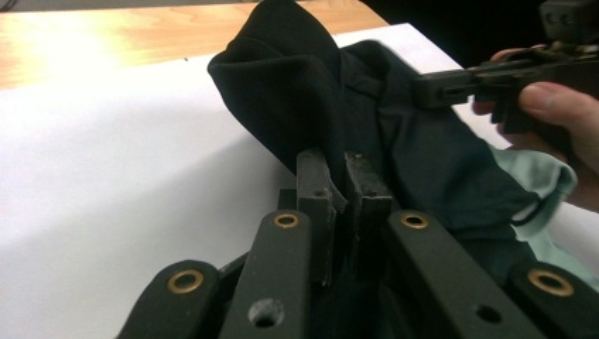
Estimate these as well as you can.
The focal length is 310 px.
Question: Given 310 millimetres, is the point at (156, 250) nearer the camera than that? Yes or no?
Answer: Yes

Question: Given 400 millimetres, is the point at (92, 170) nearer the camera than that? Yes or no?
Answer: Yes

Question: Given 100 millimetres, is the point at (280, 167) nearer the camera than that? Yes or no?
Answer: No

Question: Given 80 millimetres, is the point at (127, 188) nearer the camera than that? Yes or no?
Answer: No

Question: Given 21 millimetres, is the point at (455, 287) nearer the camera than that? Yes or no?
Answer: No

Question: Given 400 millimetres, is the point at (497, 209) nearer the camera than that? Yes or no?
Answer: Yes

